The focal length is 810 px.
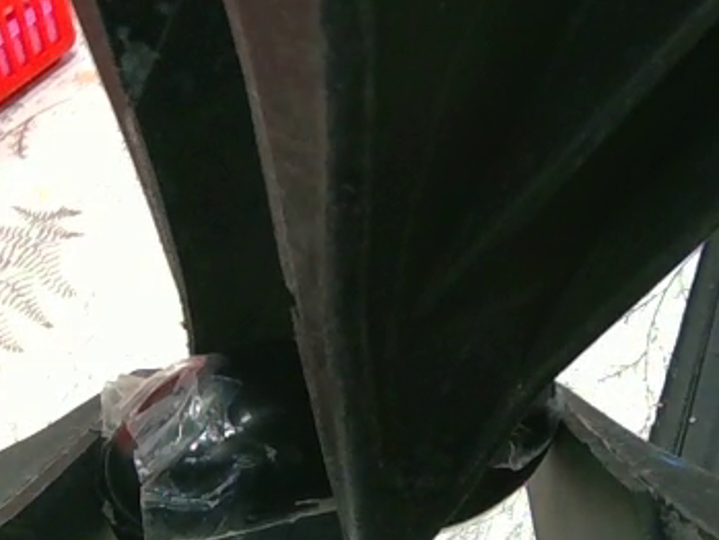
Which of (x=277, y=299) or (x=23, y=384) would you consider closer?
(x=277, y=299)

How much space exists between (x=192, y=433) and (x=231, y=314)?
0.022 m

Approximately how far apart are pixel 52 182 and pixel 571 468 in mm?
430

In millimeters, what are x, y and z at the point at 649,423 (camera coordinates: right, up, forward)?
(123, -65, 340)

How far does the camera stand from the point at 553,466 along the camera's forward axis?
0.121 m

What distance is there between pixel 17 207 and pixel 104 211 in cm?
5.4

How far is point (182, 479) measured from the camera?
0.316ft

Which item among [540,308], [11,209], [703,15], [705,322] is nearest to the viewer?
[703,15]

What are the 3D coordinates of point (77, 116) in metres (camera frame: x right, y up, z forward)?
(-0.182, 0.099, 0.521)

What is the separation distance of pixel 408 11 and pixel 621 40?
0.022m

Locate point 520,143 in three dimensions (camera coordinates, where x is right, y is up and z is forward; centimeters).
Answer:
(1.5, 1.2, 7.8)

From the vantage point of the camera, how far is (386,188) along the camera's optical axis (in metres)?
0.072

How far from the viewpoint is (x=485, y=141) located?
0.077m

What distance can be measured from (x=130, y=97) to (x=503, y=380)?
5.5 cm

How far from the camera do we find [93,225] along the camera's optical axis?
0.449 metres

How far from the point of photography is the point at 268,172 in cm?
7.5

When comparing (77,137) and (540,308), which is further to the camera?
(77,137)

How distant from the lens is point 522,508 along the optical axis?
1.045 feet

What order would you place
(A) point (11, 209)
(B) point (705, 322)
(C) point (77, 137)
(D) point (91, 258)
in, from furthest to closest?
(C) point (77, 137), (A) point (11, 209), (D) point (91, 258), (B) point (705, 322)

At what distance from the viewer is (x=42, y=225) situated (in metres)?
0.453

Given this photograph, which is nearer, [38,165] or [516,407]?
[516,407]

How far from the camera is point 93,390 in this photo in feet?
1.225

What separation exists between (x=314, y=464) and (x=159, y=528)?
0.020 metres
